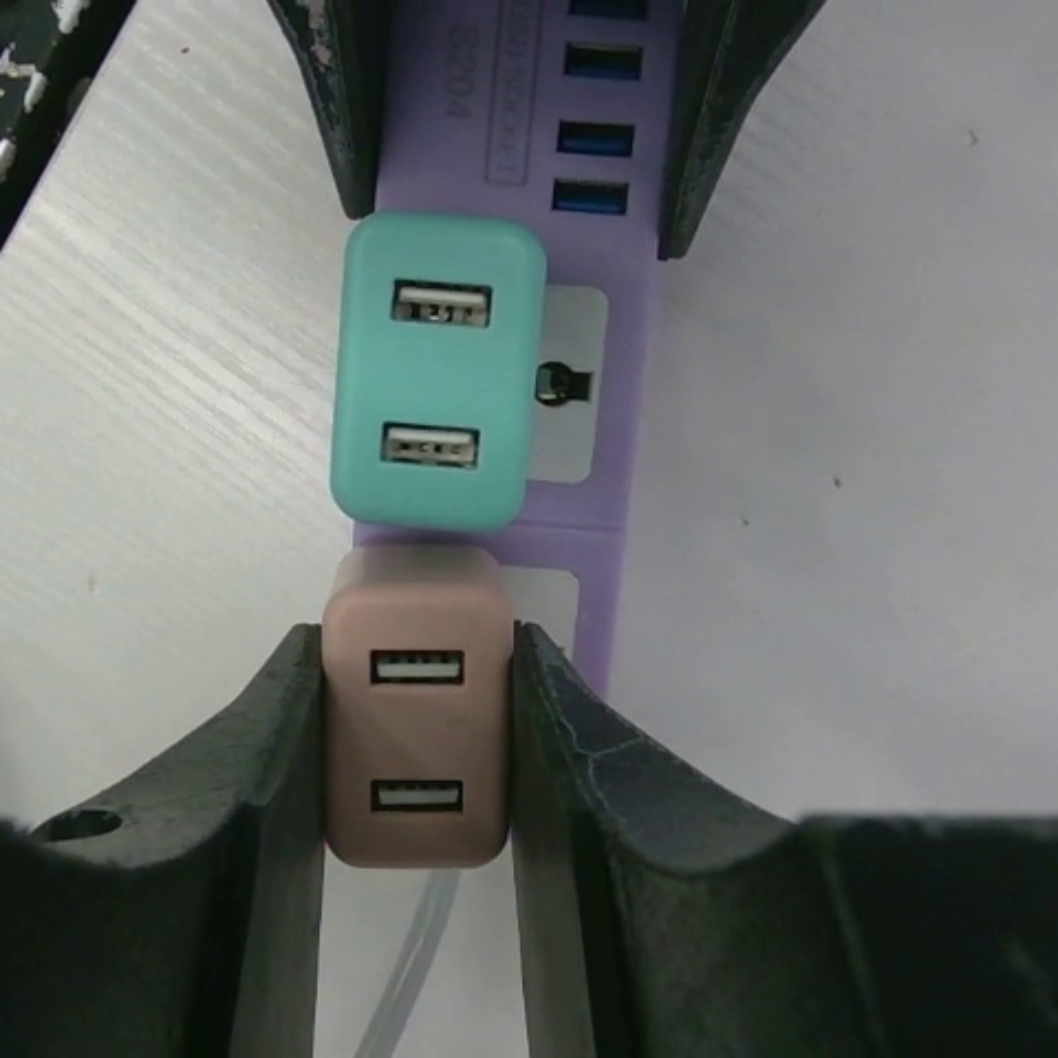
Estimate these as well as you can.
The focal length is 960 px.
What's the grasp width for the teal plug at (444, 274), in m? 0.025 m
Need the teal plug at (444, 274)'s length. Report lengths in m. 0.039 m
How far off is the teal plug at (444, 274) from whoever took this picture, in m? 0.117 m
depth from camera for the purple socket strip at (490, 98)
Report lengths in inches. 6.1 in
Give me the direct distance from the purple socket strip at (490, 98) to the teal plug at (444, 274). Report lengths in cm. 5.6 cm
